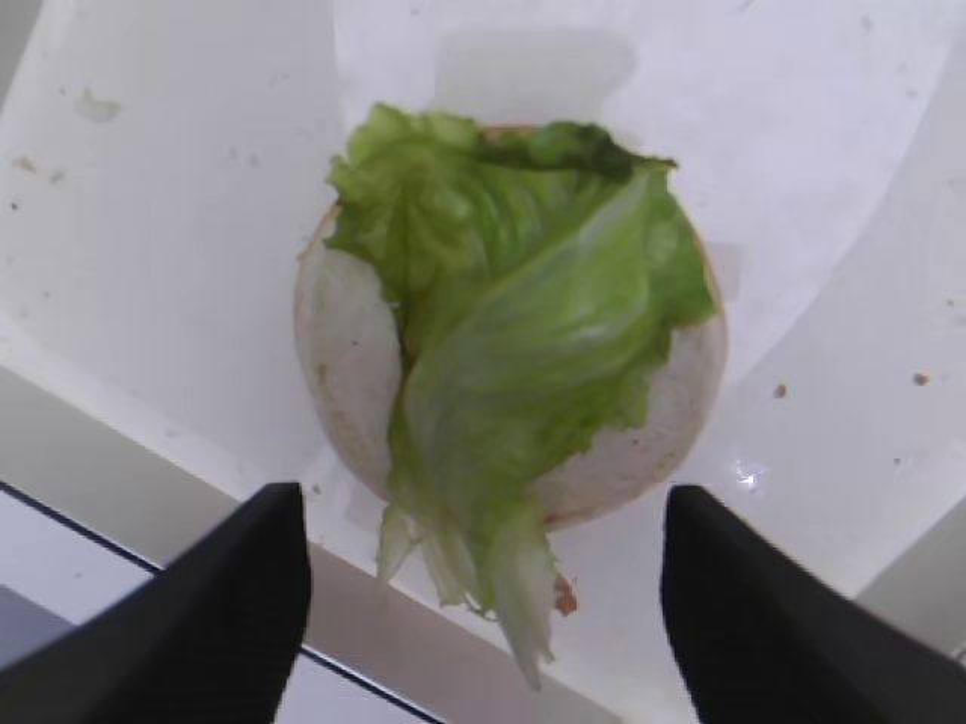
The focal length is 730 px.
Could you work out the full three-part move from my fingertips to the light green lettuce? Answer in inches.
To get to the light green lettuce: 0.2 in to the right, 1.0 in up and 0.9 in forward.
